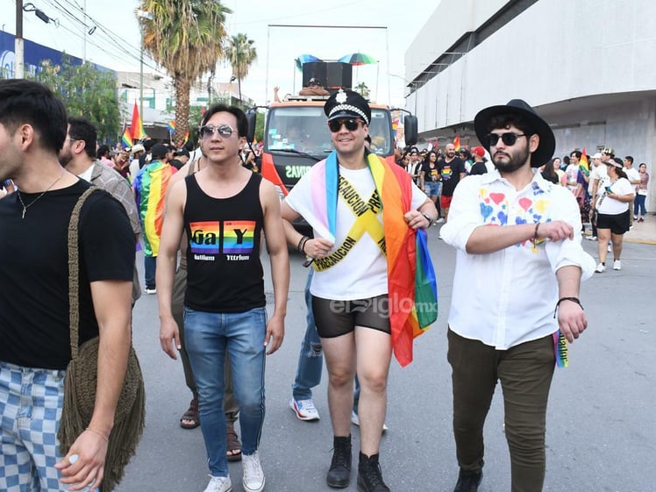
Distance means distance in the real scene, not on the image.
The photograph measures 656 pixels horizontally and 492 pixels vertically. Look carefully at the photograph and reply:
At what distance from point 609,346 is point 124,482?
4.68 metres

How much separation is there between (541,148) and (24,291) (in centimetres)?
235

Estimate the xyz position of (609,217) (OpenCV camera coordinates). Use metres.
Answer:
(4.37, -0.45, 10.29)

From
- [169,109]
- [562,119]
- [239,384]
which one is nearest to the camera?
[239,384]

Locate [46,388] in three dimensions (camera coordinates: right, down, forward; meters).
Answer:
(-0.88, 0.44, 2.06)

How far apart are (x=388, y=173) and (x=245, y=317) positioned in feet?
3.60

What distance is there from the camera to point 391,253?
3481 millimetres

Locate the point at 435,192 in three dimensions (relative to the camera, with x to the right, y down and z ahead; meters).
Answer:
(2.77, -1.38, 17.05)

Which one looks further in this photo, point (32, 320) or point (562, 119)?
point (562, 119)

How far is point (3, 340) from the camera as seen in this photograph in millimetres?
2109

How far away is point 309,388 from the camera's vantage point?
451 cm

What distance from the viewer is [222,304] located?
10.8ft

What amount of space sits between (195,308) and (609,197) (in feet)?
28.4

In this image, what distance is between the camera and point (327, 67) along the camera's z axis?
1320 centimetres

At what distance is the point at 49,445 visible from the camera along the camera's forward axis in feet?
6.70

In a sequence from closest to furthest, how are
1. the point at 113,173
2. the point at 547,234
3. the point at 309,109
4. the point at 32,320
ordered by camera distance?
the point at 32,320 < the point at 547,234 < the point at 113,173 < the point at 309,109

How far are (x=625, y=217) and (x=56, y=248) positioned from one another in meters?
9.93

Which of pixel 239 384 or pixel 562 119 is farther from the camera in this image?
pixel 562 119

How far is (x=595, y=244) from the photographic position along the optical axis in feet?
45.2

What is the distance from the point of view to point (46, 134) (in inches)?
81.2

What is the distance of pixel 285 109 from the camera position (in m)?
11.5

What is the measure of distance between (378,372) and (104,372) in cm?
171

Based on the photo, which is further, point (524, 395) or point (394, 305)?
point (394, 305)
